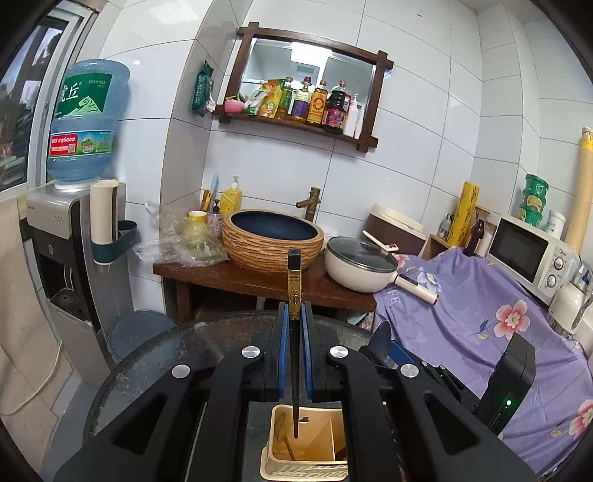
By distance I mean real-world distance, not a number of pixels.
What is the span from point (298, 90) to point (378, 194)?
64.3 cm

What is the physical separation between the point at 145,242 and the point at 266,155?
655mm

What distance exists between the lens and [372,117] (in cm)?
90.7

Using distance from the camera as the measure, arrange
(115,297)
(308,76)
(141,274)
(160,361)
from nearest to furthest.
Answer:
(160,361) → (115,297) → (141,274) → (308,76)

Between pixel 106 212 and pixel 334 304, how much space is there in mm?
758

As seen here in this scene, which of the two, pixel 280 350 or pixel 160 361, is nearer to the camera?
pixel 280 350

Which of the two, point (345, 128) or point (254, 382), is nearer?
point (254, 382)

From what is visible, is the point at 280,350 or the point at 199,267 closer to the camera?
the point at 280,350

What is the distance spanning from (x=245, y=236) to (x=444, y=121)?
1.225 meters

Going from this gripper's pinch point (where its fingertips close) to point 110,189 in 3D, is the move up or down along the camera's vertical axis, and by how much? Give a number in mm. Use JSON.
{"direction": "up", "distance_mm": 191}

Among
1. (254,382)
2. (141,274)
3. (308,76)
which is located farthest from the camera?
(308,76)

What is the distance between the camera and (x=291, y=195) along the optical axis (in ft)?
3.507

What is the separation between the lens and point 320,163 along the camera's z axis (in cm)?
101.9

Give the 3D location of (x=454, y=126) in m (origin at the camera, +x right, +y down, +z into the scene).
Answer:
(0.919, -0.709, 0.936)

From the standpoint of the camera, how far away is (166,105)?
52.9 cm

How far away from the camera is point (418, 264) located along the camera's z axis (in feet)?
2.782

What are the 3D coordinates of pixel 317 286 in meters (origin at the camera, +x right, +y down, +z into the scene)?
(0.074, 0.129, 0.783)

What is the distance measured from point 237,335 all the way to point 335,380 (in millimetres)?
480

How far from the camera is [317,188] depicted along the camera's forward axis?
98.1 centimetres

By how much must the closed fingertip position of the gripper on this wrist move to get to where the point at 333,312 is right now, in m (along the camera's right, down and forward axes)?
(0.137, 0.195, 0.672)

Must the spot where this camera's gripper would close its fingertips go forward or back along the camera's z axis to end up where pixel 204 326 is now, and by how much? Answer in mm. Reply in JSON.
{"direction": "forward", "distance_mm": 357}

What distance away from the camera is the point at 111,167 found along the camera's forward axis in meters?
0.575

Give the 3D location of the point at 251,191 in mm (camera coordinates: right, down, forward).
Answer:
(-214, -276, 1050)

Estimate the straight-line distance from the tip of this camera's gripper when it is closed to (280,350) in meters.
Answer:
0.050

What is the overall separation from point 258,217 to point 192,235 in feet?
1.078

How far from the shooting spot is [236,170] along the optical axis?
1.009 metres

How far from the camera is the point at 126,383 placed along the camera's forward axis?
0.901 ft
